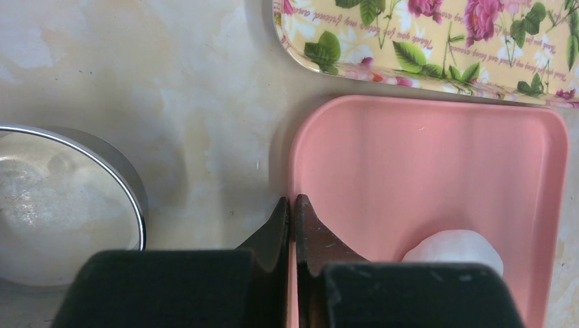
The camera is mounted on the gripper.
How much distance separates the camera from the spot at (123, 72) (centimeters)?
Its depth is about 11.9 centimeters.
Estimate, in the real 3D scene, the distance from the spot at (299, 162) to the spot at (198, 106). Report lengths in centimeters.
It's about 5.5 centimeters.
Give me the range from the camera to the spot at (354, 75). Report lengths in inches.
I'd say 5.5 inches.
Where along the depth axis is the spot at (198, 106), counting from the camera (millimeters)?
132 millimeters or so.
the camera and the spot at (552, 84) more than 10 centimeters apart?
yes
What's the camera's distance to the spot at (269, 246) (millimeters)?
Roughly 85 millimeters.
